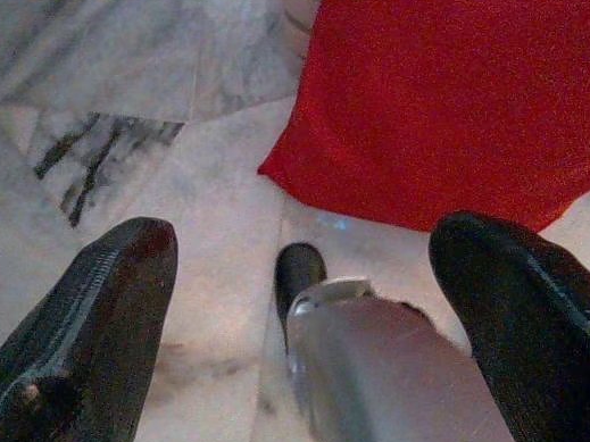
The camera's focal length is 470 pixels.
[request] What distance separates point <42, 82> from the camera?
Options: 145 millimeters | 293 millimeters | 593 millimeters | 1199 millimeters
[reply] 593 millimeters
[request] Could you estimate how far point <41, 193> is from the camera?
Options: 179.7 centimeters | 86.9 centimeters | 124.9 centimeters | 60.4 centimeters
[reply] 60.4 centimeters
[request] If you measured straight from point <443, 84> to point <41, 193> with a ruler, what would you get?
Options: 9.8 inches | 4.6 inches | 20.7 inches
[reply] 20.7 inches
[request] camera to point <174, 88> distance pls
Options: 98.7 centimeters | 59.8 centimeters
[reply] 59.8 centimeters
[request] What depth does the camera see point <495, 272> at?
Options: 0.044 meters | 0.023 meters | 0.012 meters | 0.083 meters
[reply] 0.083 meters
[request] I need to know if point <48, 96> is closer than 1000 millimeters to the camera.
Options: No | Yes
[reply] Yes
